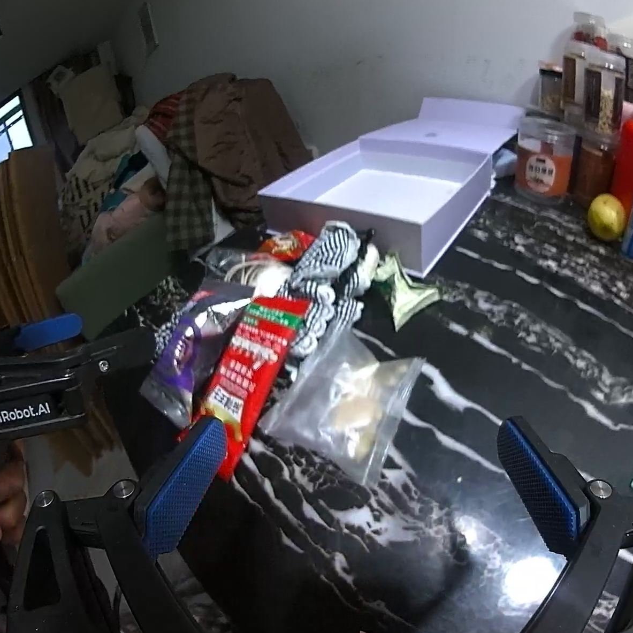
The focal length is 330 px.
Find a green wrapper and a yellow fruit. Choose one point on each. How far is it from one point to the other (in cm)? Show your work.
Green wrapper: at (405, 296), depth ≈ 27.6 cm
Yellow fruit: at (608, 219), depth ≈ 29.3 cm
Offset across the image ≈ 26.8 cm
Depth offset = 29.3 - 27.6 = 1.7 cm
Straight-line distance = sqrt(offset across the image^2 + depth offset^2) = sqrt(26.8^2 + 1.7^2) = 26.9 cm
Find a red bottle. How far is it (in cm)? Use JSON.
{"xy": [623, 192], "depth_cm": 29.7}
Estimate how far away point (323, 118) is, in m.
0.857
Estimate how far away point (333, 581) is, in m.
0.143
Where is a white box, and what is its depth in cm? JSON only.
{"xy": [411, 181], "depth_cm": 46.0}
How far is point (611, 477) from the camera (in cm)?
15.3
